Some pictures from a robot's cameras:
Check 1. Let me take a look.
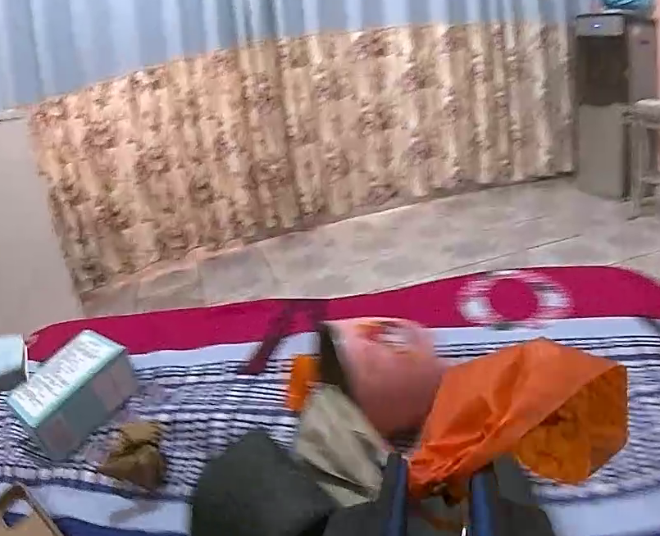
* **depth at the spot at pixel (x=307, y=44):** 225.4 centimetres
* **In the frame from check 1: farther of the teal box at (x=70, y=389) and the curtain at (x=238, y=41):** The curtain
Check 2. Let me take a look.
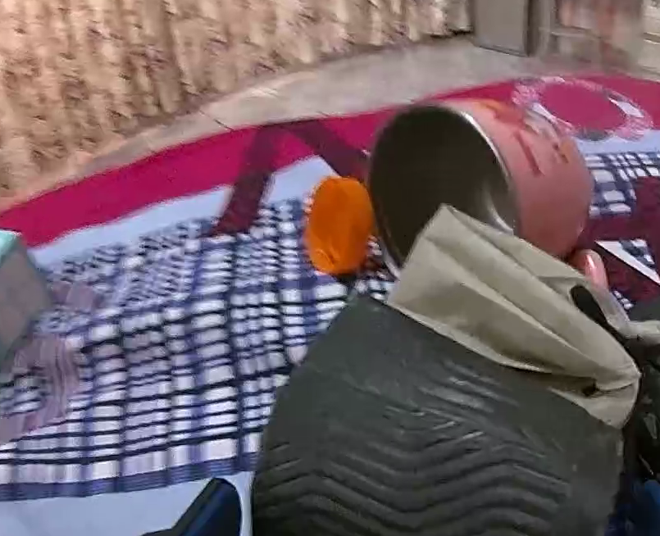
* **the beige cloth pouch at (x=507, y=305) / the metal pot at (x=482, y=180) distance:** 4.4 centimetres
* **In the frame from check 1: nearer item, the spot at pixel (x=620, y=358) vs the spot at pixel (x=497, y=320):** The spot at pixel (x=620, y=358)
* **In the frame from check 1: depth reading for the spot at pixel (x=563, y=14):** 243.9 centimetres
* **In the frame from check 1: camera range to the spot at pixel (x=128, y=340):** 49.5 centimetres
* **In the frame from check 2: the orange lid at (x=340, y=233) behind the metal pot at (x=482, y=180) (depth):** 5.7 centimetres
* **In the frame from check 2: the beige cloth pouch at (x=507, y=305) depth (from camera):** 13.7 centimetres
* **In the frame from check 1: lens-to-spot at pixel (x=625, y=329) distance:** 34.3 centimetres
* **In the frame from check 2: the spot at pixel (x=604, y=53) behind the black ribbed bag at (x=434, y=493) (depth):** 197.1 centimetres
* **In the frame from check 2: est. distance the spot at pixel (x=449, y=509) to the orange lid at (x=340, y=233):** 14.6 centimetres
